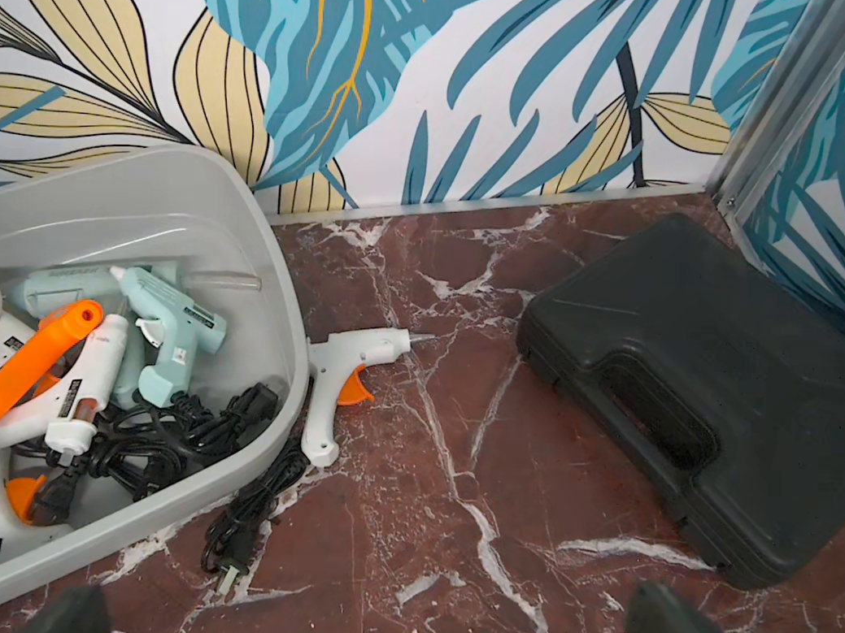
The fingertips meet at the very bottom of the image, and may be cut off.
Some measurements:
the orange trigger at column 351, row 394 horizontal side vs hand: Left
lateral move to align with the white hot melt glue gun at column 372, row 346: 6mm right
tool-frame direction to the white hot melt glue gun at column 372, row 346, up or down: Down
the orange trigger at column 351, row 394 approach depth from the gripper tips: 317mm
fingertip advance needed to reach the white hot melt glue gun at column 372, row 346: 344mm
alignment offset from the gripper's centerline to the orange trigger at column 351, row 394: 12mm left, 183mm down
